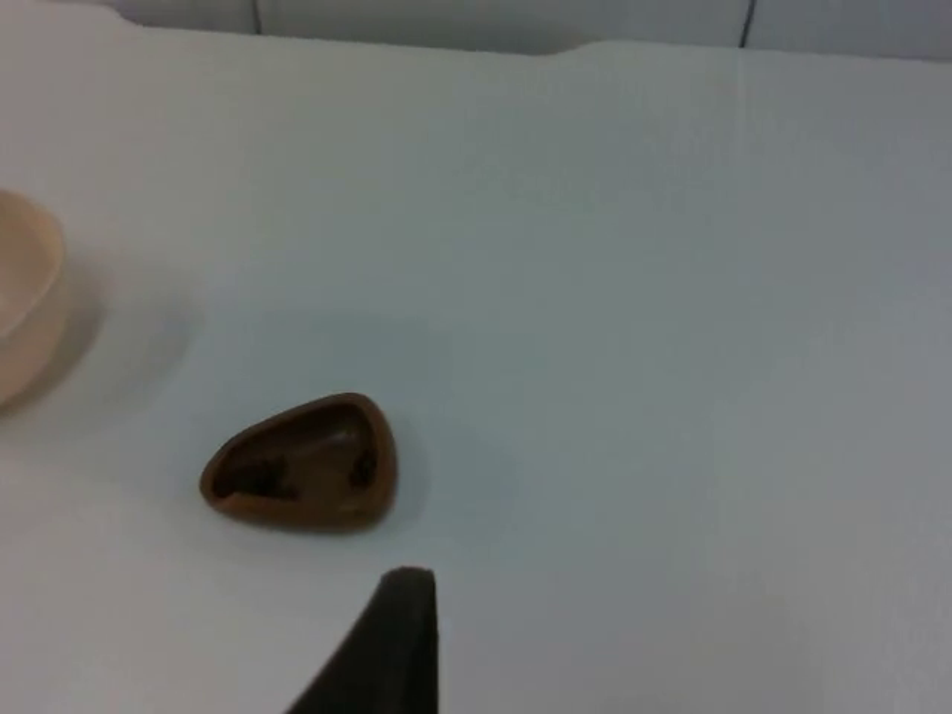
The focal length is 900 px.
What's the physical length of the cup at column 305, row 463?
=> 9.4 cm.
